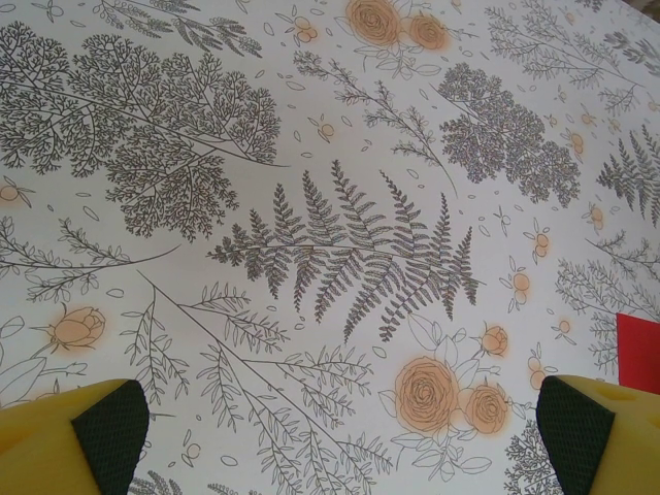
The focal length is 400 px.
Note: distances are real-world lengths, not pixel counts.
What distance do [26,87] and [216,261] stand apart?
0.395 feet

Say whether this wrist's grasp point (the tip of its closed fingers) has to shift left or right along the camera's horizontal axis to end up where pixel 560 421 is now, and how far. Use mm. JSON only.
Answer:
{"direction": "right", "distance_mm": 46}

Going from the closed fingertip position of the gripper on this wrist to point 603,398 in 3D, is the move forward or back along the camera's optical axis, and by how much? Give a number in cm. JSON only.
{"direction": "back", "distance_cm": 1.8}

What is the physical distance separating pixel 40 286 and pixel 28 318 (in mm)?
14

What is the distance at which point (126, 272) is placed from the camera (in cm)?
18.5

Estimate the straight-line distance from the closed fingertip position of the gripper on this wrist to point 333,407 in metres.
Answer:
0.118

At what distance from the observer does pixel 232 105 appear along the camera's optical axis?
8.67 inches

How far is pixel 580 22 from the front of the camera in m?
0.342

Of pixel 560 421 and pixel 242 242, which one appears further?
pixel 242 242

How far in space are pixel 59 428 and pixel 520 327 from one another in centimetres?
24.7

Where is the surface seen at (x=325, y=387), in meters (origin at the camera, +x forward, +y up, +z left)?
(0.204, -0.071, 0.004)

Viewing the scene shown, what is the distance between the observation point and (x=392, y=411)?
212 millimetres

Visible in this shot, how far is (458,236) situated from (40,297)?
0.725 ft

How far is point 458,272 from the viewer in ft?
0.803

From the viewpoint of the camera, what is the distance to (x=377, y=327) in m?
0.220

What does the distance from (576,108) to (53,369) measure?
381 mm

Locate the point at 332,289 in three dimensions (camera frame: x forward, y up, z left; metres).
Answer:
(0.216, -0.022, 0.001)

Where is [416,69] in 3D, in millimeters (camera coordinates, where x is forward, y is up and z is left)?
(269, 120, -56)

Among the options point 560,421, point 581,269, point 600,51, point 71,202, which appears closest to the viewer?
point 560,421

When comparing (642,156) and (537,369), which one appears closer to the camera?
(537,369)

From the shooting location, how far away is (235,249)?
20.4 centimetres

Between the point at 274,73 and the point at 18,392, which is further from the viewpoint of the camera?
the point at 274,73

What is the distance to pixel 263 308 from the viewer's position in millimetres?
202

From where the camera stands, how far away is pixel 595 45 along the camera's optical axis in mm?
342

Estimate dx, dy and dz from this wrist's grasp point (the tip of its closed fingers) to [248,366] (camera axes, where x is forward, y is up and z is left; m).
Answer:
(0.100, -0.023, 0.043)

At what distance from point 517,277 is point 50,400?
25.2cm

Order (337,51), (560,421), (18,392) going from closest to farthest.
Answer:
(560,421) < (18,392) < (337,51)
